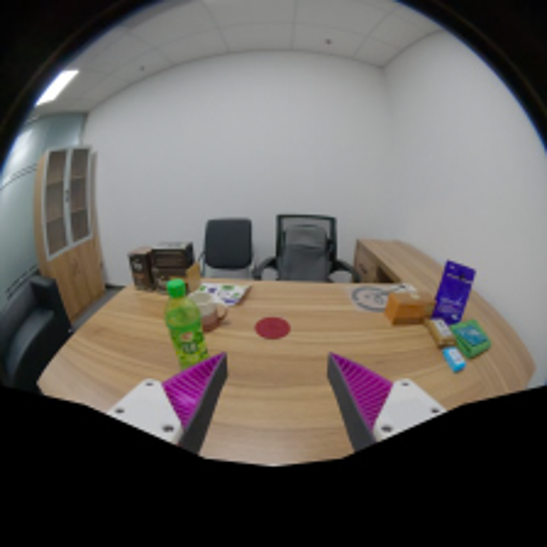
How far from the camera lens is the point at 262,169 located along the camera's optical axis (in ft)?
5.482

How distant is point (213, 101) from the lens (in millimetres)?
1392

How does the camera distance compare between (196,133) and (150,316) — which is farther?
(196,133)

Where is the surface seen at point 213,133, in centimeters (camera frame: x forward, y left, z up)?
(153.0, 54.0, 122.8)

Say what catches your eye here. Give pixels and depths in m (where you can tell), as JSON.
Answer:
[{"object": "wooden table", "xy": [274, 367], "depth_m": 0.411}, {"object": "green bottle", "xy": [184, 323], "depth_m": 0.312}, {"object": "cabinet", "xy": [72, 225]}, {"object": "orange packet", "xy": [409, 311], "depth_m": 0.505}, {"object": "purple box", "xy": [455, 291], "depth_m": 0.486}, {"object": "plate", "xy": [372, 299], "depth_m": 0.674}]

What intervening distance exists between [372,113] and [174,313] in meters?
2.171

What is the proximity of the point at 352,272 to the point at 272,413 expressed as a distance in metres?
1.089

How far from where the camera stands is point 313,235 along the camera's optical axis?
1.340 meters

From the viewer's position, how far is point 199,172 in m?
1.673

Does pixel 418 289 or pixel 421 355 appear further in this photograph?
pixel 418 289

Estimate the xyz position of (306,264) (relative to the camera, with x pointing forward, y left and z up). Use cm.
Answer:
(132.5, -19.7, 4.6)

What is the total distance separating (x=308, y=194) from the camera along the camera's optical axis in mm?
1741

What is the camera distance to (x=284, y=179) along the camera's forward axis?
66.87 inches

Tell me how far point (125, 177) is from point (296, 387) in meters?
2.381

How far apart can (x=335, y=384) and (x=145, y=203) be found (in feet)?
7.392

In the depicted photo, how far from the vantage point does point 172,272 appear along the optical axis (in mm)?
637

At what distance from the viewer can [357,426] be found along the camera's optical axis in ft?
0.229

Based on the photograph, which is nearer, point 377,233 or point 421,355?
point 421,355
